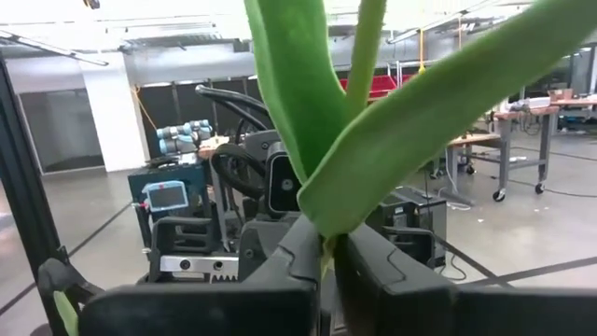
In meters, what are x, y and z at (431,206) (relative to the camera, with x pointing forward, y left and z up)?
(2.162, -0.943, -0.271)

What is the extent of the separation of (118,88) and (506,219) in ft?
17.940

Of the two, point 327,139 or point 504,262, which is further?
point 504,262

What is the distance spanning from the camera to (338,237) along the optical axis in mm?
88

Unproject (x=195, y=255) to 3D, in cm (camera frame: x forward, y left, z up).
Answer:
(19.1, 6.7, -5.5)

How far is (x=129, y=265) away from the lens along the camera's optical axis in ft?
8.760

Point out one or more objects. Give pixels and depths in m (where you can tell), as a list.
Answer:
- stem (326, 247)
- leaves (374, 160): 0.075 m

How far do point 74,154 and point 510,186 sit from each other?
6.312 meters

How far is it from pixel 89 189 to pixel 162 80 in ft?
7.842

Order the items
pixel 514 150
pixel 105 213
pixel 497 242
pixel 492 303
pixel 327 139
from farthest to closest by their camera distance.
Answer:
pixel 105 213 > pixel 514 150 > pixel 497 242 > pixel 327 139 > pixel 492 303

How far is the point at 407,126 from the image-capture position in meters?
0.070

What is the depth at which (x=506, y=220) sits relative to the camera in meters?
2.881

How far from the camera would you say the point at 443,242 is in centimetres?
233.3

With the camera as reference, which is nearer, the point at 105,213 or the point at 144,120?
the point at 105,213

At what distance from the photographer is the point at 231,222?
281.1cm

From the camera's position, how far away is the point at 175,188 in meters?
2.450

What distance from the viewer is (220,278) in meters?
0.186

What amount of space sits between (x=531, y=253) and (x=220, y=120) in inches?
153.90
